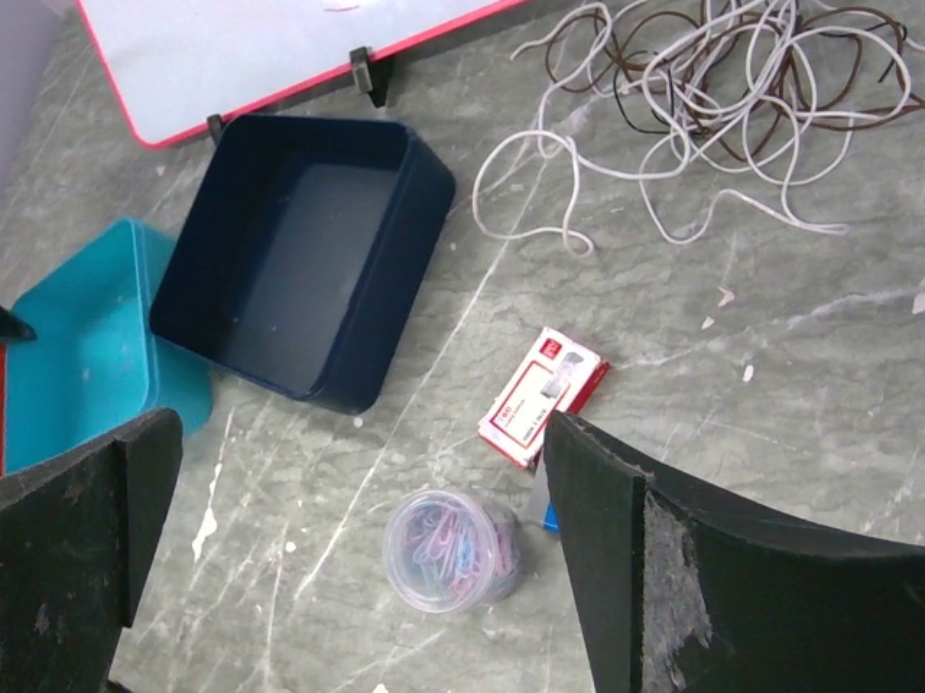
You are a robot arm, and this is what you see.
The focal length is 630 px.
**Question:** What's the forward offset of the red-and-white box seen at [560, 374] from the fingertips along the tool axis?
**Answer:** Still 12.2 cm.

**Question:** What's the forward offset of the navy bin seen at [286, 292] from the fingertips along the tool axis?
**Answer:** Still 25.7 cm.

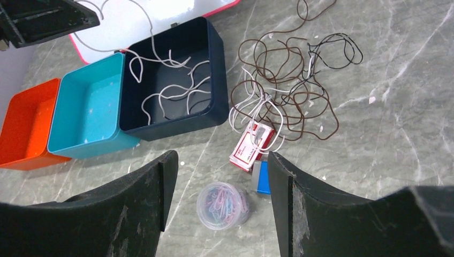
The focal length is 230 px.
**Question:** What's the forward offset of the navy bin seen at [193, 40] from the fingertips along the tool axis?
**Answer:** Still 33.9 cm.

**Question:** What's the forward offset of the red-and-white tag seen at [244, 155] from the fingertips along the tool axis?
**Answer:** Still 10.6 cm.

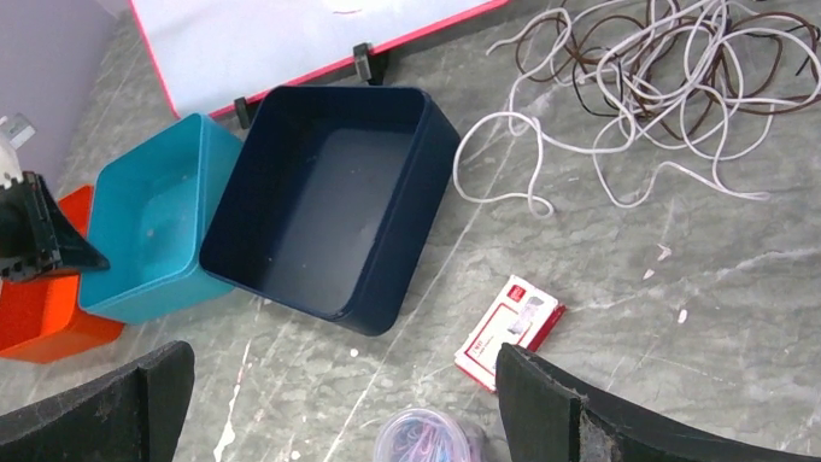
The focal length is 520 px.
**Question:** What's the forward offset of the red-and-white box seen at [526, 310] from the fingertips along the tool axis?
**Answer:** Still 12.4 cm.

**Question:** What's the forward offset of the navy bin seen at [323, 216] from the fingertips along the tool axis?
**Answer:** Still 27.5 cm.

